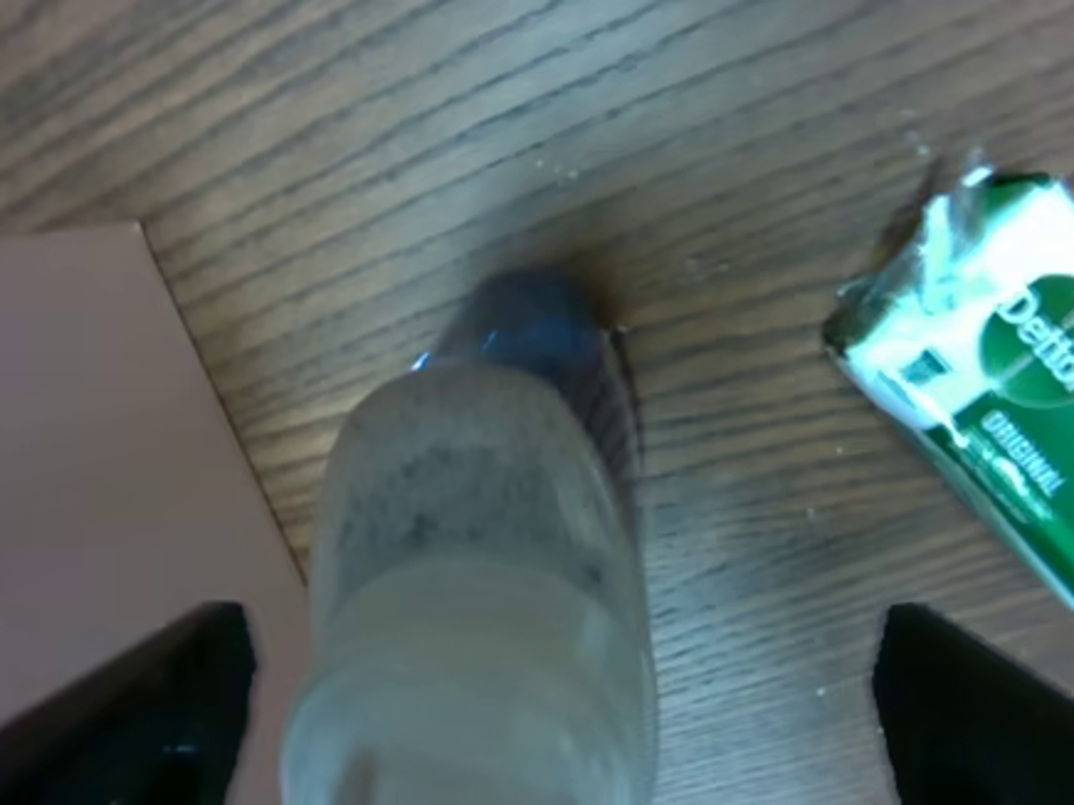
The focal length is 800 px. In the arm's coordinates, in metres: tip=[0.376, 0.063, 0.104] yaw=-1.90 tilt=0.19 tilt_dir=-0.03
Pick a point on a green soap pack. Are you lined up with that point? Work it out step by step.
Green soap pack: pixel (1006, 339)
Spot straight below the gripper: (549, 651)
Error right in the picture ~ 0.089 m
Error up in the picture ~ 0.020 m
Picture right, in the arm's axes = (cos(yaw), sin(yaw)) = (cos(-1.90), sin(-1.90)) = (-0.323, -0.946)
Picture up, in the arm's axes = (-sin(yaw), cos(yaw)) = (0.946, -0.323)
Move = error right * picture right + error up * picture up = 0.089 * (-0.323, -0.946) + 0.020 * (0.946, -0.323) = (-0.010, -0.091) m
Goal = tip + move = (0.376, 0.063) + (-0.010, -0.091) = (0.366, -0.028) m
Distance to move = sqrt((-0.010)**2 + (-0.091)**2) = 0.092 m
Lined up (within 0.02 m)? 0.092 >= 0.02, so no
